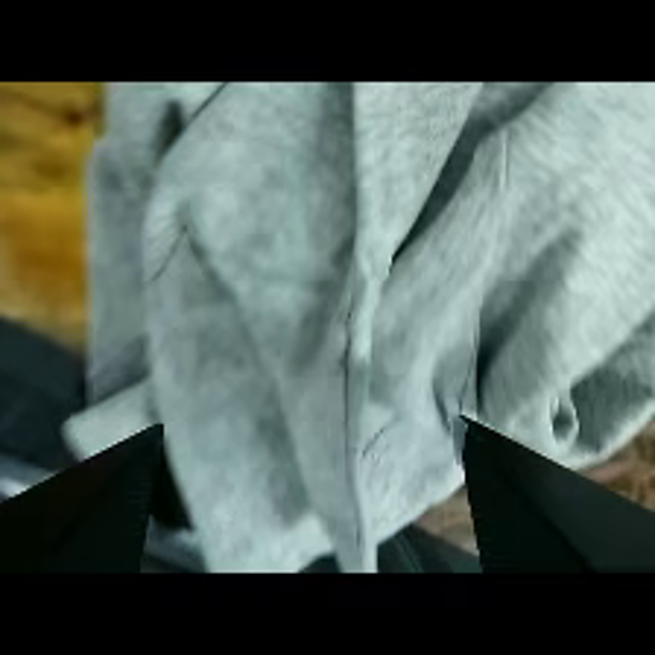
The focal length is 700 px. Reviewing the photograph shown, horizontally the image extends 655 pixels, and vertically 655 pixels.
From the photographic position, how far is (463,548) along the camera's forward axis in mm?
297
